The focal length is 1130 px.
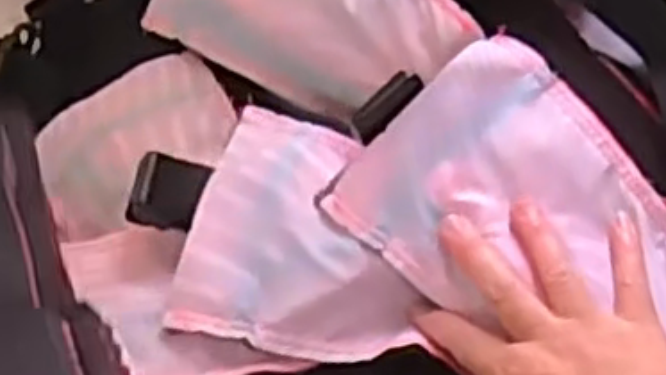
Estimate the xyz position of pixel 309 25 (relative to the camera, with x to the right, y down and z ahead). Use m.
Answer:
(-0.014, -0.096, 0.671)

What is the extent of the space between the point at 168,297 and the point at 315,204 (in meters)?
0.091

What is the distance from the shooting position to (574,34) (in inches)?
23.84

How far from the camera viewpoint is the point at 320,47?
2.186 feet

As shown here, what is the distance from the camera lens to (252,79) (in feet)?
2.271

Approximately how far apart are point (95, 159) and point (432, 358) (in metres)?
0.247

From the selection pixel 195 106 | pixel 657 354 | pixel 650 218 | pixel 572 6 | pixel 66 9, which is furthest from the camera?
pixel 66 9

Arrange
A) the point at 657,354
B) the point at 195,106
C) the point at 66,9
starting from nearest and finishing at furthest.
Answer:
the point at 657,354 < the point at 195,106 < the point at 66,9

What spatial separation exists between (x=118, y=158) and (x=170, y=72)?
0.073m

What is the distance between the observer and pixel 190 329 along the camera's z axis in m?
0.563

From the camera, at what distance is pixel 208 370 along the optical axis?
1.866ft

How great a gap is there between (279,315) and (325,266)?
34 millimetres

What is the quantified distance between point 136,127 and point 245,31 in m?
0.090

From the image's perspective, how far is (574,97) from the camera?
59.1 cm

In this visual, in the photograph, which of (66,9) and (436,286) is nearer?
(436,286)

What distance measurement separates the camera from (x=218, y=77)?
28.37 inches

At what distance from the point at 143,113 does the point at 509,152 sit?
0.795 ft

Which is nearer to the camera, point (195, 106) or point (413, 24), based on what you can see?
point (413, 24)

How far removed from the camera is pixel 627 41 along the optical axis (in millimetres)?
601

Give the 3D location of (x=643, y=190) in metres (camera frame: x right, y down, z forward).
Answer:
(0.155, 0.001, 0.568)

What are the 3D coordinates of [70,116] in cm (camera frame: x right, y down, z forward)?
(-16.6, -4.5, 71.0)

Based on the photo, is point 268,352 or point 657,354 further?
point 268,352

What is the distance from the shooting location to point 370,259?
587 millimetres
